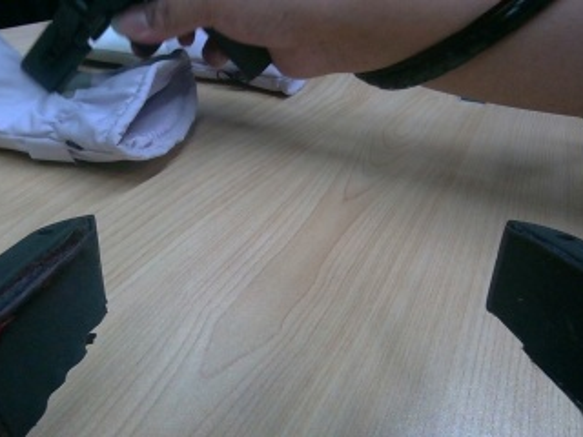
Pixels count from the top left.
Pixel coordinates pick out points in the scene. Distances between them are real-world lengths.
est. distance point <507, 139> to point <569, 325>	267 mm
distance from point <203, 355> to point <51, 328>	79 mm
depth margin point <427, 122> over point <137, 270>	152 mm
